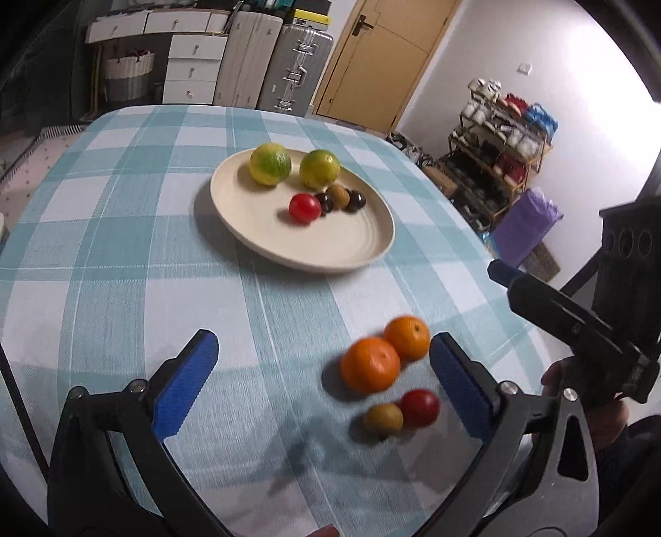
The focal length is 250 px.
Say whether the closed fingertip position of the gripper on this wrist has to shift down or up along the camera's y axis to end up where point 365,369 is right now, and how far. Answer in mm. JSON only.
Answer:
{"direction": "down", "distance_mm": 42}

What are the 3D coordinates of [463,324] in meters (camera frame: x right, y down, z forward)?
(0.181, 0.084, 0.287)

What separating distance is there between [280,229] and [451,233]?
1.094 ft

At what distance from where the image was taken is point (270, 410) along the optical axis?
154mm

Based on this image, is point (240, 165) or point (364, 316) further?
point (240, 165)

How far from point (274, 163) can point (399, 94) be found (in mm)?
2796

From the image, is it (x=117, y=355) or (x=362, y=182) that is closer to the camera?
(x=117, y=355)

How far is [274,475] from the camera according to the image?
12.2 cm

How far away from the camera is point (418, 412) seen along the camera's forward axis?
0.534 feet

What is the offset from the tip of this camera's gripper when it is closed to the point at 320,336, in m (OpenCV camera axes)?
(-0.003, 0.031, 0.080)

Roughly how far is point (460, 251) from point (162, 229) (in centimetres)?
44.8

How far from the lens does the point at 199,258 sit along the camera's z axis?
0.709ft

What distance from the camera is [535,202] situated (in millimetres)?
1197

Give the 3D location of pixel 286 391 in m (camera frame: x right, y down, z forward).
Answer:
(-0.028, 0.097, 0.168)

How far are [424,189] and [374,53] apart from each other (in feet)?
7.58

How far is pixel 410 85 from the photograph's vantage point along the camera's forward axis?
223.1cm

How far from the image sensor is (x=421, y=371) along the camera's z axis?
0.22 m

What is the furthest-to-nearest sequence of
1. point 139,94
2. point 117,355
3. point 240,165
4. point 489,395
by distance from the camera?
point 139,94 → point 240,165 → point 117,355 → point 489,395

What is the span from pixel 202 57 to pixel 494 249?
2143mm

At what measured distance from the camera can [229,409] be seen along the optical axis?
144 millimetres

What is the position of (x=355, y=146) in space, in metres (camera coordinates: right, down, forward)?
(0.072, -0.269, 0.557)

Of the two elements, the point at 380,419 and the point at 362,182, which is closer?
the point at 380,419

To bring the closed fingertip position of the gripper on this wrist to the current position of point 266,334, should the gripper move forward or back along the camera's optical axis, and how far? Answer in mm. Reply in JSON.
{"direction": "forward", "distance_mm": 64}

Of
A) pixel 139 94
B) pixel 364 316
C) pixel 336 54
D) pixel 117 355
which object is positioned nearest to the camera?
pixel 117 355

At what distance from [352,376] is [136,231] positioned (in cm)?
24.0

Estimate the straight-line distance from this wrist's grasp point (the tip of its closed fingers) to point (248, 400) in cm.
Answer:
8.6

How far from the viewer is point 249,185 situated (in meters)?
0.30
